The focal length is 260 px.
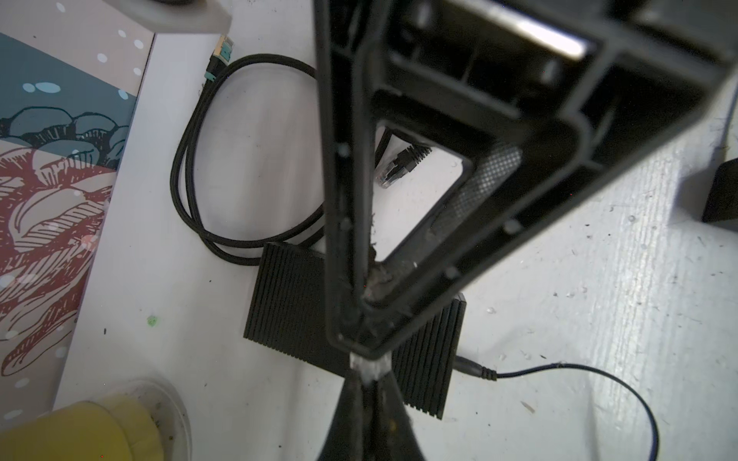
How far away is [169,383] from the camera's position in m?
0.235

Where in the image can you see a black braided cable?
[187, 167]

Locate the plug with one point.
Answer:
(369, 365)

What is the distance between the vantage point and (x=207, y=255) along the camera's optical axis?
0.239 metres

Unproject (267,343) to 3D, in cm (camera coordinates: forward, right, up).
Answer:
(18.2, -7.0, -7.8)

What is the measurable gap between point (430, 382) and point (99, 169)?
0.408 meters

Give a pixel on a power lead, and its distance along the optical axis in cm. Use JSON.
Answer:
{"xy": [475, 371], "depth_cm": 15.4}

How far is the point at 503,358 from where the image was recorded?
0.168m

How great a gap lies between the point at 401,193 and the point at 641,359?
17.0cm

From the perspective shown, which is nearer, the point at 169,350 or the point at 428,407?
the point at 428,407

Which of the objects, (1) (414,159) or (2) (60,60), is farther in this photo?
(2) (60,60)

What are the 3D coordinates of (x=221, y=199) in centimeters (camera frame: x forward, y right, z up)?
(24.2, -13.7, 2.3)

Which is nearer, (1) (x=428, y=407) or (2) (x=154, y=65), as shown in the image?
(1) (x=428, y=407)

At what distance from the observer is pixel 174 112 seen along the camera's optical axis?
271 millimetres

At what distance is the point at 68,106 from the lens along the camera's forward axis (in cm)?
27.1

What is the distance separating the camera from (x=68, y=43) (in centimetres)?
26.3

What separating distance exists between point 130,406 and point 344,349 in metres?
0.248

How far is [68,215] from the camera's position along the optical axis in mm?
286

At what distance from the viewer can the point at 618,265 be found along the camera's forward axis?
0.158 metres

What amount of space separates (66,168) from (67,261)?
0.097m
